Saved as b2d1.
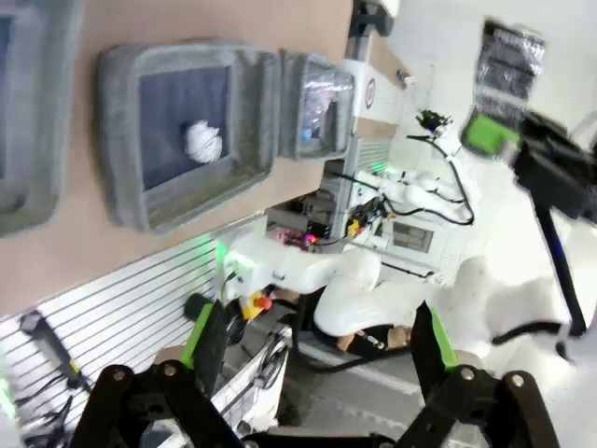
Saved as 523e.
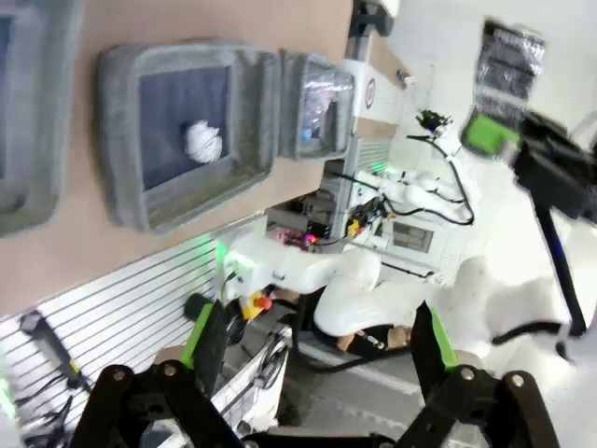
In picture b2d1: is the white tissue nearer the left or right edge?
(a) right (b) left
(b) left
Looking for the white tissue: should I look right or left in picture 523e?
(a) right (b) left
(b) left
